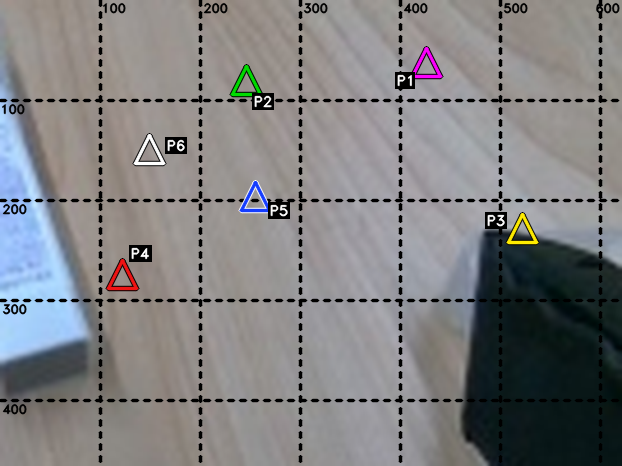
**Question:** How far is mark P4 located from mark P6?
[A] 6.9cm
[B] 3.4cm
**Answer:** B

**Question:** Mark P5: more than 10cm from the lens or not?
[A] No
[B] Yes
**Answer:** B

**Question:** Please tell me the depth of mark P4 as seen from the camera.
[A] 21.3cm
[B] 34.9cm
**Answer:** A

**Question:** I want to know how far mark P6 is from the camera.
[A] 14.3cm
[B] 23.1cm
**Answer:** B

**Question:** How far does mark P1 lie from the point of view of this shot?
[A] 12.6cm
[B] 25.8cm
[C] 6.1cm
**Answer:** B

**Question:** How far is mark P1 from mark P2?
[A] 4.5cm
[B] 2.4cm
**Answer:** A

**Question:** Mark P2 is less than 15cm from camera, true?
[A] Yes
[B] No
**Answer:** B

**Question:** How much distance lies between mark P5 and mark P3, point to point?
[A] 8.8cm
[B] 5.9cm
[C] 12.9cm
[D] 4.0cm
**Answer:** B

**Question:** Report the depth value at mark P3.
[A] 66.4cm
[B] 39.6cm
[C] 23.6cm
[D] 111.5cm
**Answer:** C

